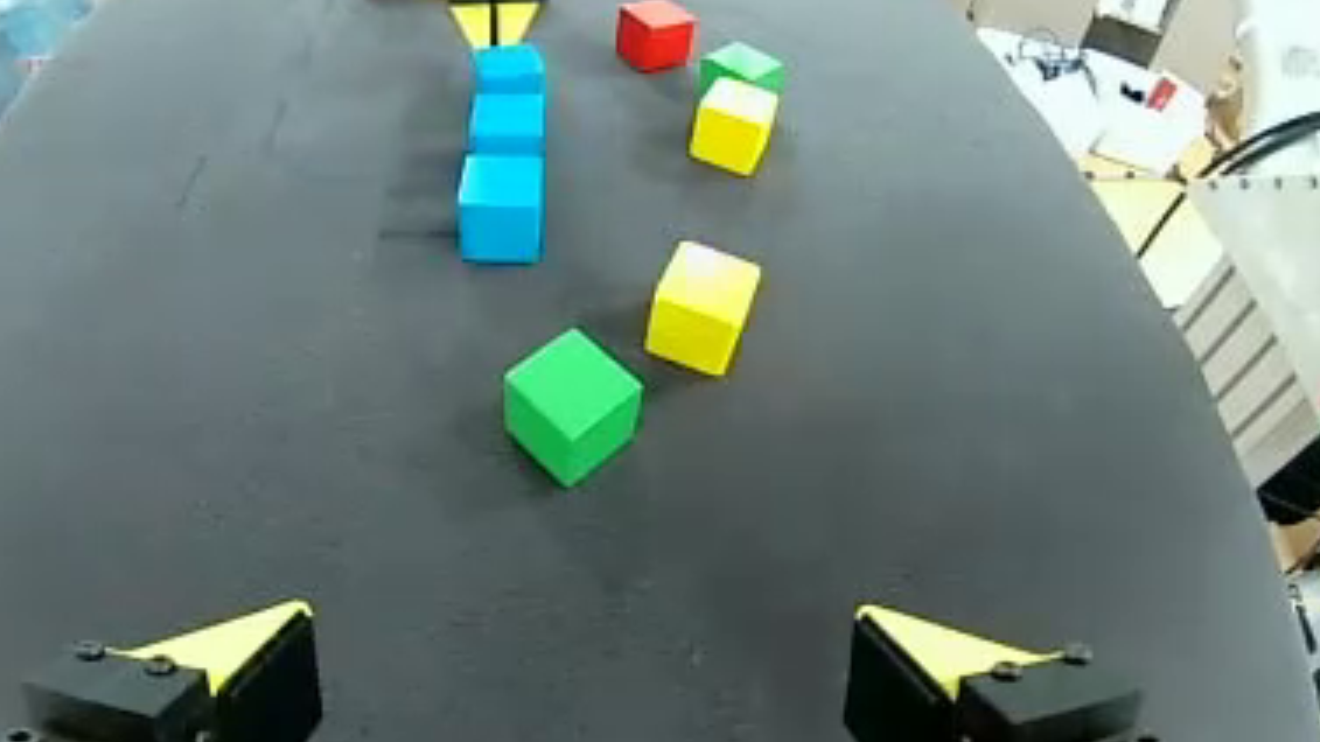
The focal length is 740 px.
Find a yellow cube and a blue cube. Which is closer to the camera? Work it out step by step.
Yellow cube: pixel (705, 295), depth ≈ 24.6 cm
Blue cube: pixel (502, 190), depth ≈ 27.2 cm
Compare the depths: 24.6 < 27.2
Closer: yellow cube
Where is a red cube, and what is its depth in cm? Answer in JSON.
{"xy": [652, 26], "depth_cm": 36.3}
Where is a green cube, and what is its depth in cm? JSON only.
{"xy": [572, 400], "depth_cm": 21.7}
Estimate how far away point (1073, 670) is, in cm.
6.8
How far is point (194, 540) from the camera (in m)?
0.21
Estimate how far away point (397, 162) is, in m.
0.33
